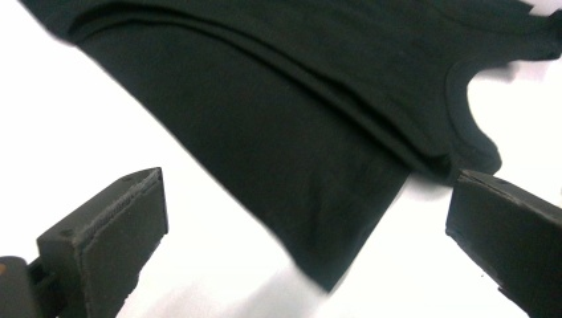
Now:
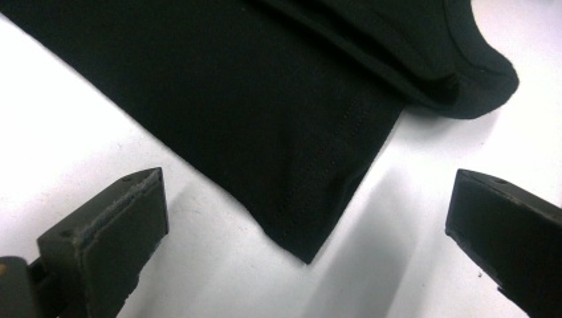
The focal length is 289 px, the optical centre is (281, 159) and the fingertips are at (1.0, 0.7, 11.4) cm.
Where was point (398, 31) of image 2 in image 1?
[407, 114]
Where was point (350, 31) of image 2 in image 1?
[370, 111]
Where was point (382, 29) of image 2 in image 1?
[395, 112]
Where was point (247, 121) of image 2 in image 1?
[287, 176]
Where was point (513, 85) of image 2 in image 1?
[497, 165]
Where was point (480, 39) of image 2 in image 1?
[474, 125]
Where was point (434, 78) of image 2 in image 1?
[433, 155]
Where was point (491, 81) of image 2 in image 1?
[479, 160]
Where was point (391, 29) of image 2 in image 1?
[402, 113]
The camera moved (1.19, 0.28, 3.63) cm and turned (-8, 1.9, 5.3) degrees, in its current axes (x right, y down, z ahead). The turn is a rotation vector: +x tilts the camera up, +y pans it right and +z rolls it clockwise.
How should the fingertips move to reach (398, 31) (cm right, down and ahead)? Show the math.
Same point in image 1: (407, 114)
Lens distortion: small
Corrected for the turn = (407, 114) rotated by (8, -1.9, -5.3) degrees = (393, 61)
Disparity in y = 61 - 31 = 30 px
Pixels from centre = 61 - 159 = -98 px
Depth = (focal length × move down - pixels from centre × move ahead) / disparity = (289 × 0.28 - (-98) × 3.63) / 30 = (80.92 - (-355.74)) / 30 = 436.66 / 30 = 14.6 cm
Right of the camera = (x - centre x) × depth / focal length = (398 - 281) × 14.6 / 289 = 5.9 cm
Down from the camera = (y - centre y) × depth / focal length = (31 - 159) × 14.6 / 289 = -6.5 cm
Offset = (right, down, depth) - fingertips = (5.9, -6.5, 14.6) - (1.0, 0.7, 11.4) = (4.9, -7.2, 3.2) cm
Would closing now pinch that exact spot? no
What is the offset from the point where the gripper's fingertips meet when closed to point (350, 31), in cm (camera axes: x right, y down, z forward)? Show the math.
Same point in image 1: (370, 111)
Lens distortion: small
Corrected for the turn = (370, 111) rotated by (8, -1.9, -5.3) degrees = (356, 61)
Disparity in y = 61 - 31 = 30 px
Pixels from centre = 61 - 159 = -98 px
Depth = (focal length × move down - pixels from centre × move ahead) / disparity = (289 × 0.28 - (-98) × 3.63) / 30 = (80.92 - (-355.74)) / 30 = 436.66 / 30 = 14.6 cm
Right of the camera = (x - centre x) × depth / focal length = (350 - 281) × 14.6 / 289 = 3.5 cm
Down from the camera = (y - centre y) × depth / focal length = (31 - 159) × 14.6 / 289 = -6.5 cm
Offset = (right, down, depth) - fingertips = (3.5, -6.5, 14.6) - (1.0, 0.7, 11.4) = (2.5, -7.2, 3.2) cm
Would closing now pinch that exact spot? no
